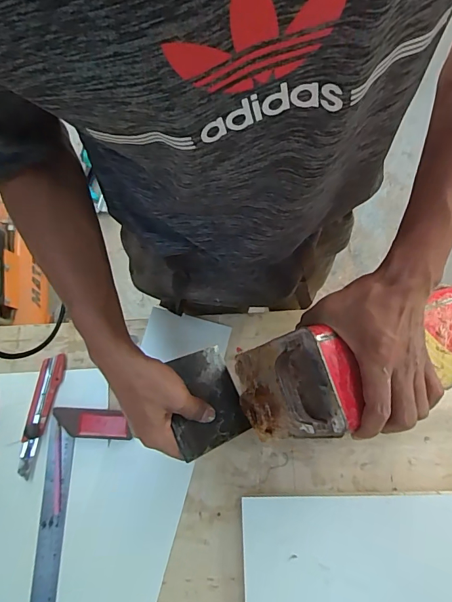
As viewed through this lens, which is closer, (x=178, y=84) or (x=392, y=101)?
(x=178, y=84)

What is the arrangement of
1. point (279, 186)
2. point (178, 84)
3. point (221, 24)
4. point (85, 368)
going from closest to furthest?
point (221, 24), point (178, 84), point (279, 186), point (85, 368)

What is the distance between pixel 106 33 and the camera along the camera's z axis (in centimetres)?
18.0

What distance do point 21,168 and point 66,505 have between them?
18.31 inches

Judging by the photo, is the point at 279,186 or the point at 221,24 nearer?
the point at 221,24

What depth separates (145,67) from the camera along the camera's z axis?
0.193m

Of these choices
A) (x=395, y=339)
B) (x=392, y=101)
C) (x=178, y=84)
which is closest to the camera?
(x=178, y=84)

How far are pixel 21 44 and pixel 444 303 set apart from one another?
0.447 meters

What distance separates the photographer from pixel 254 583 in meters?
0.537

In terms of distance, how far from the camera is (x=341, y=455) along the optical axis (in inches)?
23.39

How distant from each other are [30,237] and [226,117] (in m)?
0.237

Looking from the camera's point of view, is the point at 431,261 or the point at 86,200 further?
the point at 86,200

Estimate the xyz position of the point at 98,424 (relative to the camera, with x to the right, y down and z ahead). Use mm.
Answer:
(-185, 179, 580)

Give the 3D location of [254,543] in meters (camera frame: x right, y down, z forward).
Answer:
(0.039, 0.330, 0.545)

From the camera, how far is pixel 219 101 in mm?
220

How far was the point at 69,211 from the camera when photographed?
0.384 m

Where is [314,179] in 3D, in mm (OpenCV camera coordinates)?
(63, -86, 286)

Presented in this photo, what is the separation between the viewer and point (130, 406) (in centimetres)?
39.2

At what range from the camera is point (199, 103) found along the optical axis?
0.216 meters

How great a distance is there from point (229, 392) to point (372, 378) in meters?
0.186

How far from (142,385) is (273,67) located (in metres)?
0.285

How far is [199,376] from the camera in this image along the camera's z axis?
465 mm

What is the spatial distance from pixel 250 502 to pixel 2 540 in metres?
0.346
